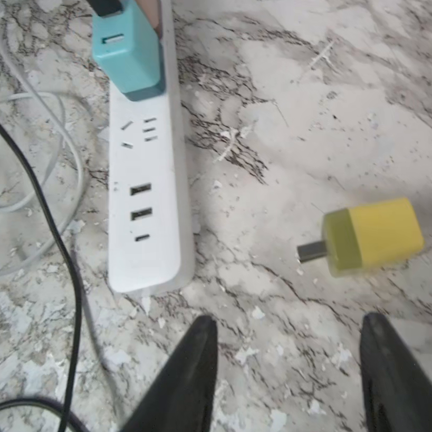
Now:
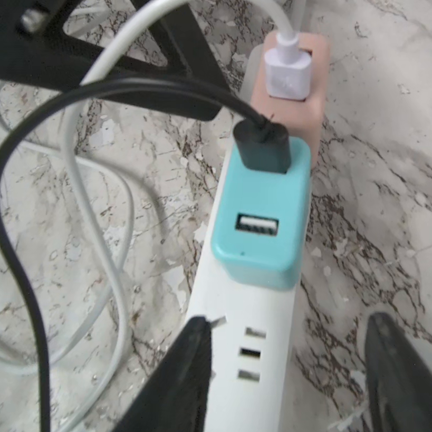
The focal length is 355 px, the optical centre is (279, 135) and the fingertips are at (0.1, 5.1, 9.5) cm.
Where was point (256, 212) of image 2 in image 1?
[111, 35]
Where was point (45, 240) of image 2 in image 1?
[14, 150]
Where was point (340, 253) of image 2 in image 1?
[203, 82]
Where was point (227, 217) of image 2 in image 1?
[97, 42]
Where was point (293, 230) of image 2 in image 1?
[131, 35]
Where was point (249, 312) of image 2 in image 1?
[143, 113]
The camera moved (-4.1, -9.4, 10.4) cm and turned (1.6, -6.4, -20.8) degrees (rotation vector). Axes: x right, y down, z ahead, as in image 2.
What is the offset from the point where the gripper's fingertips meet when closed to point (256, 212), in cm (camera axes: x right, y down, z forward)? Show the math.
Same point in image 1: (111, 35)
Lens distortion: small, but non-square pixels can throw off triangulation
Depth by eye ~ 10.5 cm
Right of the camera ~ -0.7 cm
Down from the camera ~ 2.1 cm
Offset = (right, down, depth) - fingertips = (-0.7, 2.1, 10.5) - (0.1, 5.1, 9.5) = (-0.8, -3.0, 1.0) cm
If I closed now, would that point be between the fingertips? no
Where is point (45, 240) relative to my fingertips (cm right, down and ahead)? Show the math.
Same point in image 1: (14, 150)
Lens distortion: small
Without the rotation = (14, 150) rotated by (-1.6, 6.4, 20.8) degrees = (80, 77)
Shift in y = 77 - 240 = -163 px
Pixels from centre = 77 - 135 = -58 px
Depth = (focal length * move down - pixels from centre * move ahead) / shift = (355 * (-9.4) - (-58) * 10.4) / (-163) = (-3337 - (-603.2)) / (-163) = -2733.8 / (-163) = 16.8 cm
Right of the camera ~ -11.1 cm
Down from the camera ~ 4.7 cm
Offset = (right, down, depth) - fingertips = (-11.1, 4.7, 16.8) - (0.1, 5.1, 9.5) = (-11.2, -0.4, 7.3) cm
If I closed now, would that point be between the fingertips? no
